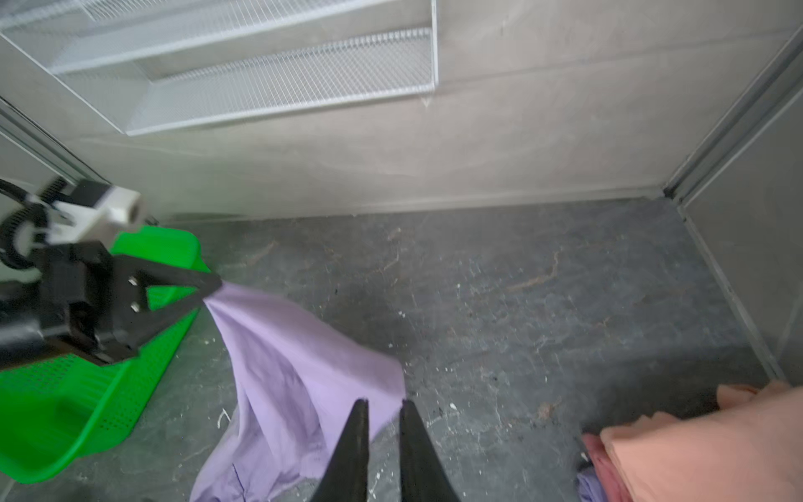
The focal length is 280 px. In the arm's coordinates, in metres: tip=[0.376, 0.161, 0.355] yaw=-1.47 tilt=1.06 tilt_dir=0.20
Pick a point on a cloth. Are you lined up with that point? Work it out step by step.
Cloth: pixel (589, 487)
Where the gripper would land if it went straight down: (428, 438)
Gap right in the picture ~ 0.180 m
Gap up in the picture ~ -0.046 m
Picture right, in the arm's axes = (cos(yaw), sin(yaw)) = (cos(-1.47), sin(-1.47)) = (0.101, -0.995)
Picture up, in the arm's axes = (-sin(yaw), cos(yaw)) = (0.995, 0.101)
Move = gap right * picture right + gap up * picture up = 0.180 * (0.101, -0.995) + (-0.046) * (0.995, 0.101) = (-0.028, -0.184) m
Target = tip + move = (0.376, 0.161) + (-0.028, -0.184) = (0.348, -0.023) m
Distance to move = sqrt((-0.028)**2 + (-0.184)**2) = 0.186 m
Lined up (within 0.02 m)? 0.186 >= 0.02, so no
